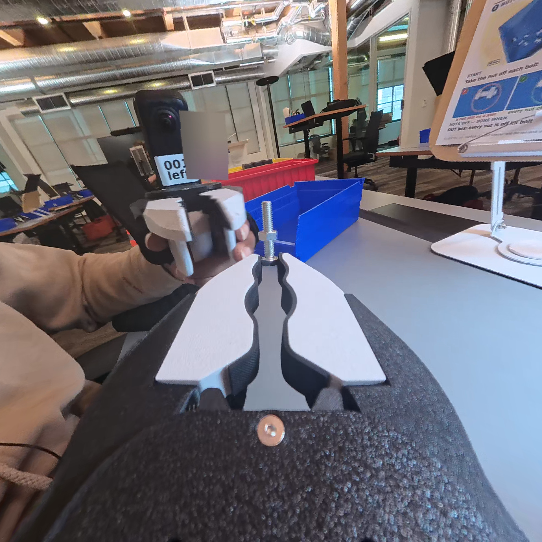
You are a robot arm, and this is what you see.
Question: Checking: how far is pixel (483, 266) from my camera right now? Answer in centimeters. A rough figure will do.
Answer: 33 centimeters from the camera.

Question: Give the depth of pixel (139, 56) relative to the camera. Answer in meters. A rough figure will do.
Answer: The depth is 4.22 meters.

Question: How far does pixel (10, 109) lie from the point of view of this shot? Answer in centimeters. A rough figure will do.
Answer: About 496 centimeters.

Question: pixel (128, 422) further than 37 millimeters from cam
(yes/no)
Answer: yes

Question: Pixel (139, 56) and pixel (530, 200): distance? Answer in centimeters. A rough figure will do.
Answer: The distance is about 626 centimeters.

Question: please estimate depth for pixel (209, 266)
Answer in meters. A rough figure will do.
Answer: About 0.22 meters from the camera.

